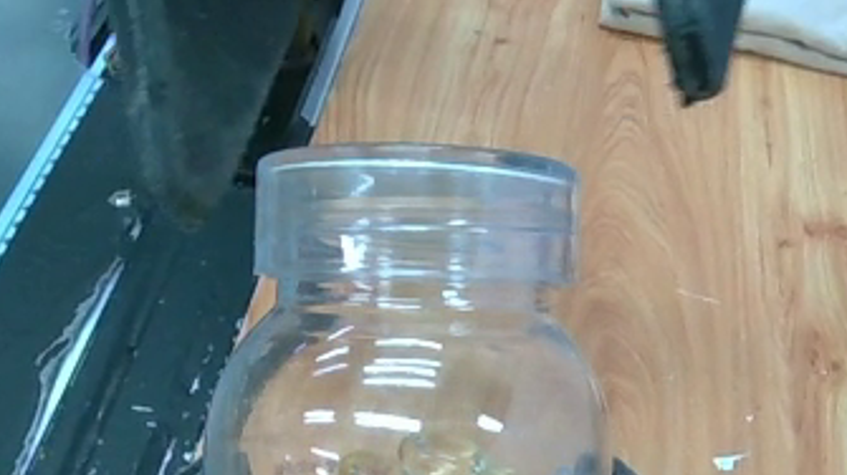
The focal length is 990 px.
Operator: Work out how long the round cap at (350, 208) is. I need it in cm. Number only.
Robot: 3.5
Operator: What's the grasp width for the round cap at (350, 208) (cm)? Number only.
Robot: 1.4
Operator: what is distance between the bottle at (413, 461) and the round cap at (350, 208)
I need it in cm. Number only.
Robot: 2.7
